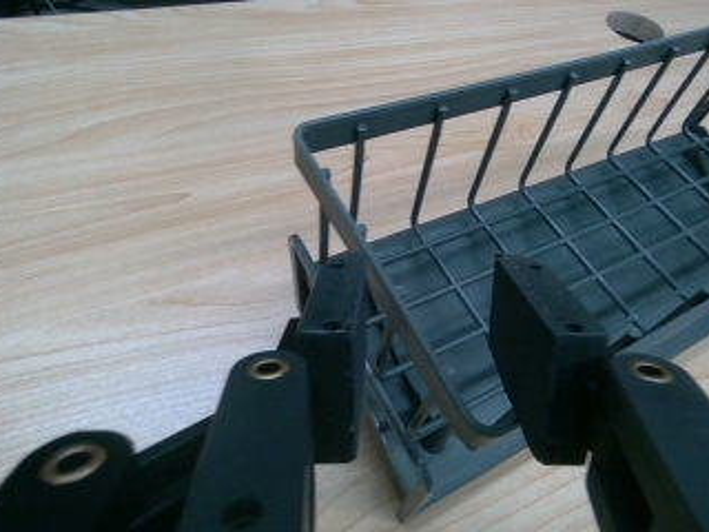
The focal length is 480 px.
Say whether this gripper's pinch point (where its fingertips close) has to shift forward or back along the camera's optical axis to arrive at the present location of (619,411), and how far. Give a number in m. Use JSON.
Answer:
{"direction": "back", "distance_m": 0.049}

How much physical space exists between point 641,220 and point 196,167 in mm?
233

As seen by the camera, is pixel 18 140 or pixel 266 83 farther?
pixel 266 83

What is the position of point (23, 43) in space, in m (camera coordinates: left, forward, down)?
(0.202, 0.305, -0.136)

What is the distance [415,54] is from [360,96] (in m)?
0.066

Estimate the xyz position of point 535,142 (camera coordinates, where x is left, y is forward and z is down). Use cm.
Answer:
(-11.3, 29.3, -7.7)

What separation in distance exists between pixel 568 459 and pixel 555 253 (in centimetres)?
16.2

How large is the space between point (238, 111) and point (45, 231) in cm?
12.0

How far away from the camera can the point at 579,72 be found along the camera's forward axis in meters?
0.173

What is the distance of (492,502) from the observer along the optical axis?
0.178m

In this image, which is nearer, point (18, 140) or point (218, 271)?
point (218, 271)

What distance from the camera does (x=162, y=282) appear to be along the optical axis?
0.218 meters

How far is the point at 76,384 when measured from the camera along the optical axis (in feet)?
0.625

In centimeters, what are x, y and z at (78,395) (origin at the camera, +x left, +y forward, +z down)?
(10.4, 18.8, 4.9)

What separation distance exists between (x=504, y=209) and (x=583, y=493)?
12.9 centimetres

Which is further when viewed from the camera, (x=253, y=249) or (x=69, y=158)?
(x=69, y=158)

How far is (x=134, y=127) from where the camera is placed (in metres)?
0.272

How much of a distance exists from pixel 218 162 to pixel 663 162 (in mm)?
246

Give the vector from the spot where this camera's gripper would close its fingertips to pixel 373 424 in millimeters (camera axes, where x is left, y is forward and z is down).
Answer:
(9, 71, 53)

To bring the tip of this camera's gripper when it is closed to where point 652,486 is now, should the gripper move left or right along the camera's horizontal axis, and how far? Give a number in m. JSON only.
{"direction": "right", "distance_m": 0.018}

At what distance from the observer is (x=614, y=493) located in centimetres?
6.4

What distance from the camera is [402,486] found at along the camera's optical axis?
6.67 inches

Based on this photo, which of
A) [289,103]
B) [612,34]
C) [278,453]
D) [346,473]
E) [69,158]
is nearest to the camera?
[278,453]

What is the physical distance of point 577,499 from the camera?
0.588ft

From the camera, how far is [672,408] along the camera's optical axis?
5.9 centimetres

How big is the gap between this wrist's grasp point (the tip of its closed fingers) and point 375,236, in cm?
13.1

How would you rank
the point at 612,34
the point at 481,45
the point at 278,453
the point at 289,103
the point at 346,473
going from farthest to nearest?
the point at 612,34, the point at 481,45, the point at 289,103, the point at 346,473, the point at 278,453
